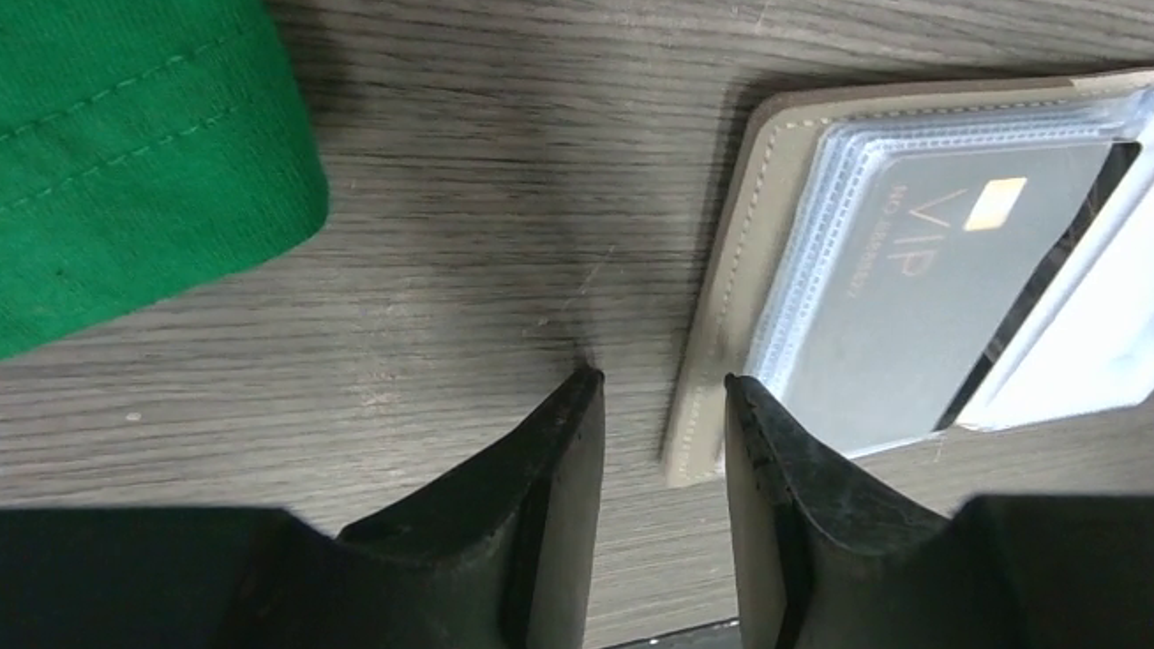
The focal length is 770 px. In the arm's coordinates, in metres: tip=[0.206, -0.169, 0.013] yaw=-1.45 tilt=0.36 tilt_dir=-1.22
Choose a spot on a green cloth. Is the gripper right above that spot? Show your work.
Green cloth: at (124, 177)
Going straight down, the gripper lands at: (652, 367)
Gap right in the picture ≈ -0.060 m
Gap up in the picture ≈ 0.074 m
Picture right, in the arm's axes = (cos(yaw), sin(yaw)) = (cos(-1.45), sin(-1.45)) = (0.121, -0.993)
Picture up, in the arm's axes = (-sin(yaw), cos(yaw)) = (0.993, 0.121)
Move = gap right × picture right + gap up × picture up = -0.060 × (0.121, -0.993) + 0.074 × (0.993, 0.121) = (0.066, 0.069) m
Goal = tip + move = (0.206, -0.169) + (0.066, 0.069) = (0.272, -0.100) m
Length of the move = √(0.066² + 0.069²) = 0.095 m
Lined up (within 0.02 m)? 0.095 ≥ 0.02, so no
